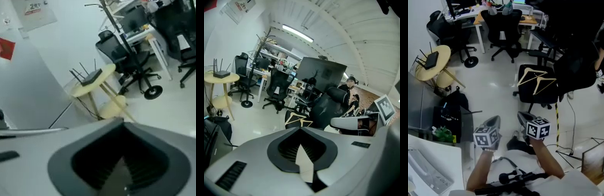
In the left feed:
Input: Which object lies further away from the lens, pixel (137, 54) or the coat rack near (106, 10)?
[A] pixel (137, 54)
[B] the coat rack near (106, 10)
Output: [A] pixel (137, 54)
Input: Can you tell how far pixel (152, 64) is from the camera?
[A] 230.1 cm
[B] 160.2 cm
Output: [A] 230.1 cm
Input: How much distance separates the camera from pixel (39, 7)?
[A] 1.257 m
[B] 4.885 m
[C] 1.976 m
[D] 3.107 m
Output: [A] 1.257 m
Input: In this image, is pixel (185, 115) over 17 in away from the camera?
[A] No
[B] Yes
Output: [B] Yes
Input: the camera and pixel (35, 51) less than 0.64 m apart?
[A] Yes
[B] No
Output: [B] No
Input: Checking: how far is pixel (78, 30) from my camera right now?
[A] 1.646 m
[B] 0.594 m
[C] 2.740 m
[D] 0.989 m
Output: [A] 1.646 m
